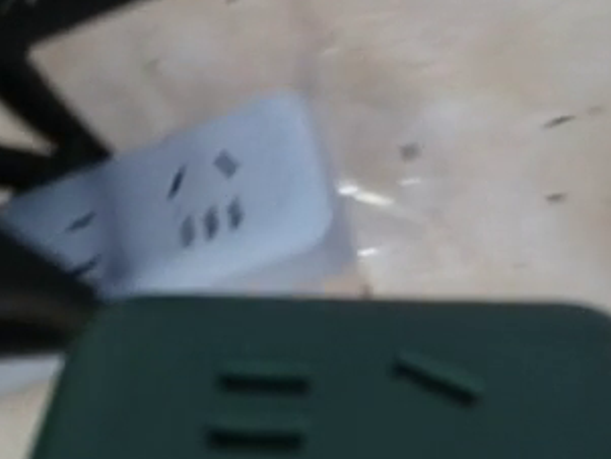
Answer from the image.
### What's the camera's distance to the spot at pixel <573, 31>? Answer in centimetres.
Estimated at 30.5 centimetres.

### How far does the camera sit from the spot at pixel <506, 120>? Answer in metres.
About 0.302 metres from the camera.

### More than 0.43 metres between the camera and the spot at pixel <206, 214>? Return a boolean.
false

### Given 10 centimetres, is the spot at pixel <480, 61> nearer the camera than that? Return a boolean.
false

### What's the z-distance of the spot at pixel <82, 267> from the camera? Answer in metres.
0.255 metres or so.

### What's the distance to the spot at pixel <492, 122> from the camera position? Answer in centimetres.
30.3 centimetres.

